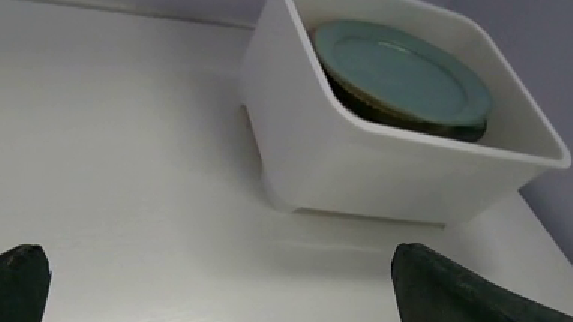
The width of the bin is 378 mm.
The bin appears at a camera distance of 561 mm.
